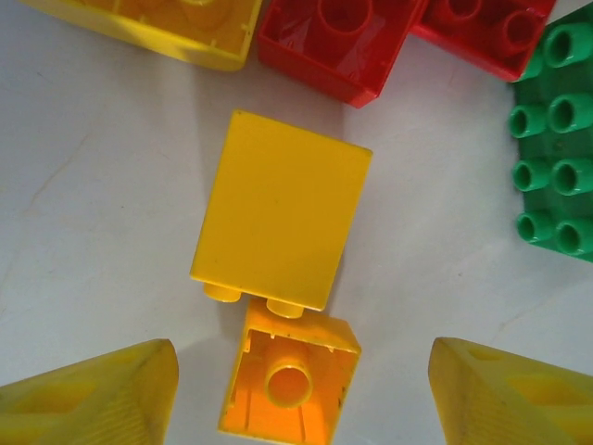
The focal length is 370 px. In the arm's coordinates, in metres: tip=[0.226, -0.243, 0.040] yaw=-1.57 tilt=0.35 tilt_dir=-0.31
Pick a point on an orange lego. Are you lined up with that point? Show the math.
Orange lego: pixel (290, 389)
Spot straight below the gripper: (301, 350)
Gap right in the picture ~ -0.003 m
Gap up in the picture ~ -0.013 m
Picture right, in the arm's axes = (cos(yaw), sin(yaw)) = (cos(-1.57), sin(-1.57)) = (0.001, -1.000)
Picture up, in the arm's axes = (-sin(yaw), cos(yaw)) = (1.000, 0.001)
Move = gap right * picture right + gap up * picture up = -0.003 * (0.001, -1.000) + (-0.013) * (1.000, 0.001) = (-0.013, 0.003) m
Goal = tip + move = (0.226, -0.243) + (-0.013, 0.003) = (0.213, -0.240) m
Distance to move = sqrt((-0.013)**2 + 0.003**2) = 0.013 m
Lined up (within 0.02 m)? 0.013 < 0.02, so yes
